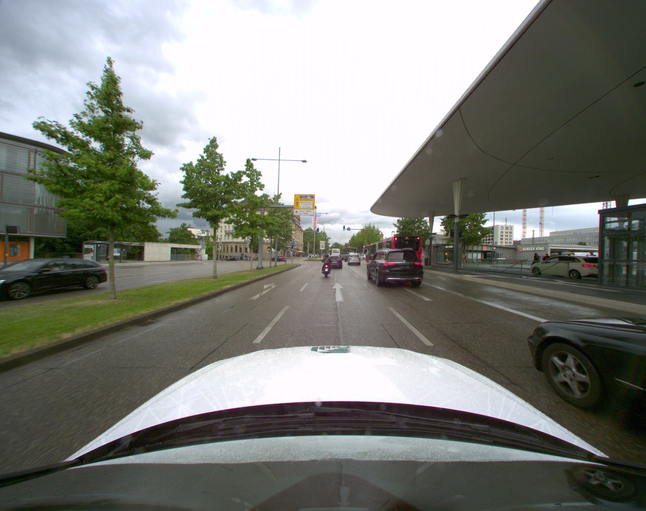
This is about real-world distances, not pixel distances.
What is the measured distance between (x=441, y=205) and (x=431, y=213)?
4.15 metres

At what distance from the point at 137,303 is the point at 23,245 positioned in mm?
39204

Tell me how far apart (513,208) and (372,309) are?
3005 centimetres

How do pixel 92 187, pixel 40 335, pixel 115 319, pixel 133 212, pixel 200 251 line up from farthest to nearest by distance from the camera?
pixel 200 251 → pixel 133 212 → pixel 92 187 → pixel 115 319 → pixel 40 335

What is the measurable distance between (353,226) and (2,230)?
4250 centimetres

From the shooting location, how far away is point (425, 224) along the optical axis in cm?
5475

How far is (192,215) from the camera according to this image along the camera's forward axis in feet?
43.6

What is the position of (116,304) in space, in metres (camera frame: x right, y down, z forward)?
(-6.06, 1.42, 6.94)

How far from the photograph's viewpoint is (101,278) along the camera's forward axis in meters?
12.0

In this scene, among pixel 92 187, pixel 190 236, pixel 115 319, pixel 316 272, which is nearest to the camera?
pixel 115 319

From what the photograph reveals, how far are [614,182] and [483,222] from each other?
2892 centimetres

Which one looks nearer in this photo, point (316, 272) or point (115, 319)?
point (115, 319)

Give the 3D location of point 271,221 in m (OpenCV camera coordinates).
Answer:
(-4.52, -2.56, 19.61)

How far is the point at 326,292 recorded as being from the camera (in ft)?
32.3

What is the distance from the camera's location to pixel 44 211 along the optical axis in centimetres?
2817

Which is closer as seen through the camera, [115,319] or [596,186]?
[115,319]

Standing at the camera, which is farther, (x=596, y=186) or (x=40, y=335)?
(x=596, y=186)

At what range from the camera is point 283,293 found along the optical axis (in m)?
9.82

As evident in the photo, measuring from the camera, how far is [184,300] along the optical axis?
24.7ft

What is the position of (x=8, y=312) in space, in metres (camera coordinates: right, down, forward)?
(-8.41, 1.51, 6.36)

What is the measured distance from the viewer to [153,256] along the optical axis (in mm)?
39409

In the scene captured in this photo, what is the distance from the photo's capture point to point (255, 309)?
6.92m

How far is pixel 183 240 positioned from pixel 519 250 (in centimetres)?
7620
